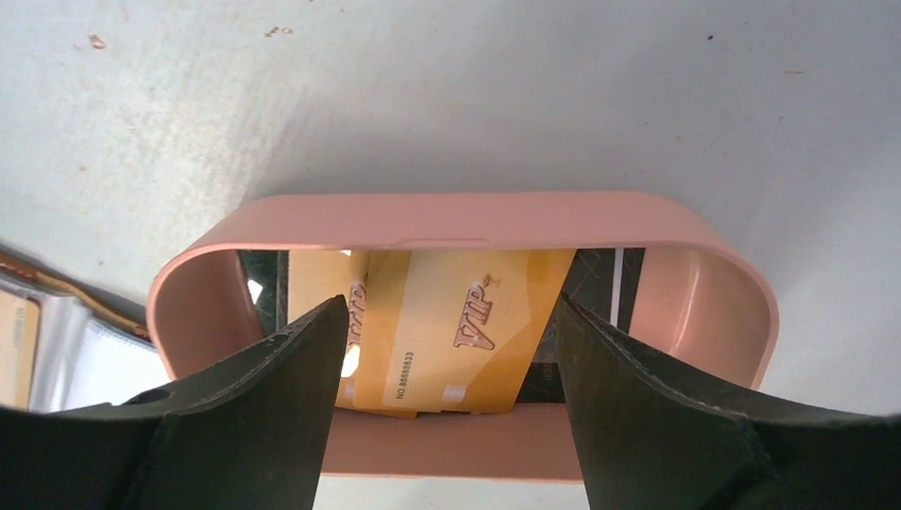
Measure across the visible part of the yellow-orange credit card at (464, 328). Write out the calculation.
True size ≈ 6.4 cm
Edge pixels: (366, 325), (542, 332)
Apparent size = √((542 − 366)² + (332 − 325)²) = 176 px
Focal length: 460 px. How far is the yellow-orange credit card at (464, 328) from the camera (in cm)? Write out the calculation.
Depth = focal length × true size ÷ apparent size = 460 × 6.4 ÷ 176 = 16.7 cm
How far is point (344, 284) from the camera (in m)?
0.157
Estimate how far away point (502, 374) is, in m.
0.177
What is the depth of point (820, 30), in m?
0.129
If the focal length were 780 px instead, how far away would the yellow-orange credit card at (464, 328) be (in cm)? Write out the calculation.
Depth = focal length × true size ÷ apparent size = 780 × 6.4 ÷ 176 = 28.4 cm
